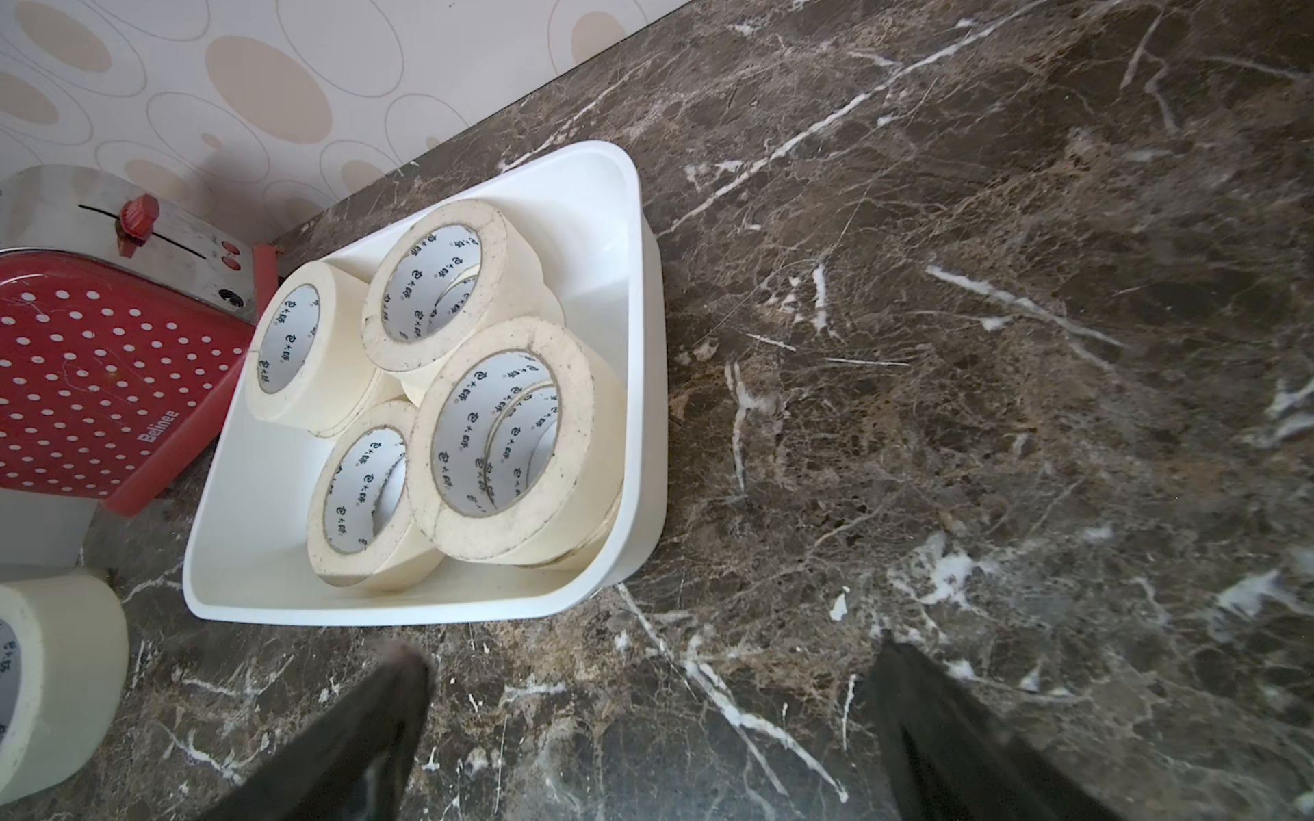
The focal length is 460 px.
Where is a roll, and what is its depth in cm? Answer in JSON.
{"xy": [458, 278], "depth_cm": 33.0}
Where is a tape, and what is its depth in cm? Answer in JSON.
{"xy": [358, 480], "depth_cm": 33.2}
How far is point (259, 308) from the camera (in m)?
0.458
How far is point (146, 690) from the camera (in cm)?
40.8
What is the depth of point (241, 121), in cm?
50.8
